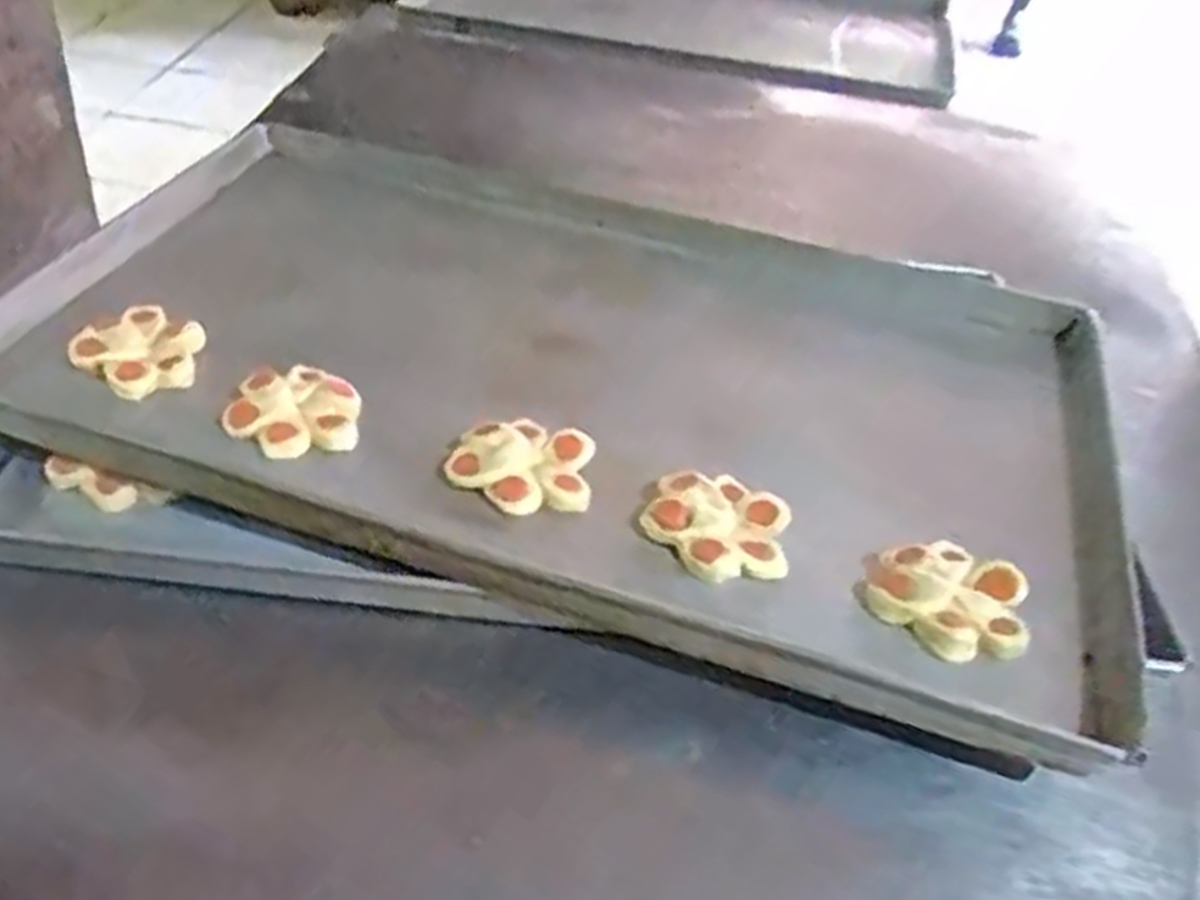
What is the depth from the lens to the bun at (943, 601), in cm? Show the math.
Edges: (858, 582), (1030, 641)
Physical size across the view ≈ 10.0 cm
Size in pixels = sqrt((1030 - 858)^2 + (641 - 582)^2) = 182 px
Focal length ≈ 1070 px
Depth = focal length * physical size / size in pixels = 1070 * 10.0 / 182 = 58.8 cm
